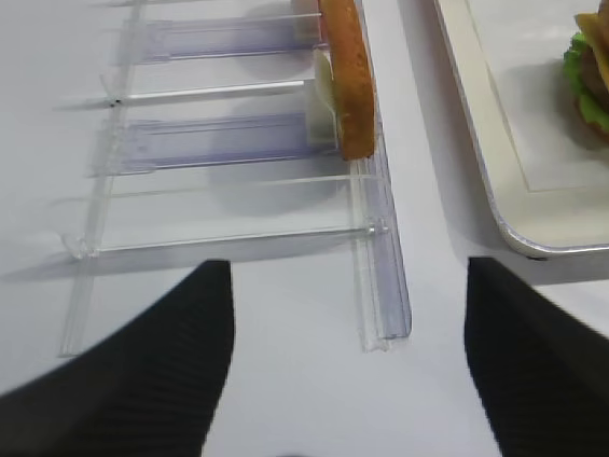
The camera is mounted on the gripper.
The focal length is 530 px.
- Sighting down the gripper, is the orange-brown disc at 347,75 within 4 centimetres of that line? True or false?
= true
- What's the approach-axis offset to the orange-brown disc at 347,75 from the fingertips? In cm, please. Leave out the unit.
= 17.5
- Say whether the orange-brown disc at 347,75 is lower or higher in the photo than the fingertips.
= higher
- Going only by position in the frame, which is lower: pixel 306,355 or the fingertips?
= pixel 306,355
